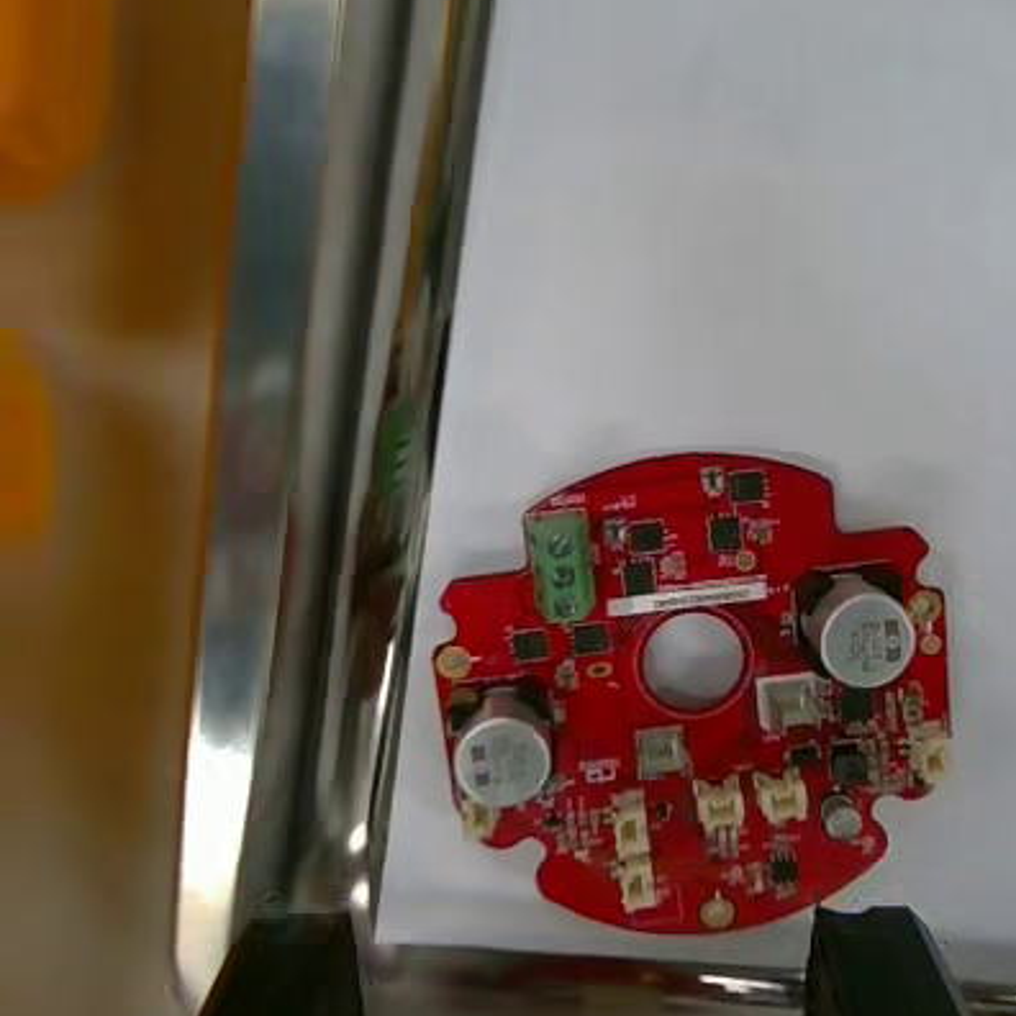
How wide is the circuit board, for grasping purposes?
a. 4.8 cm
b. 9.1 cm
b
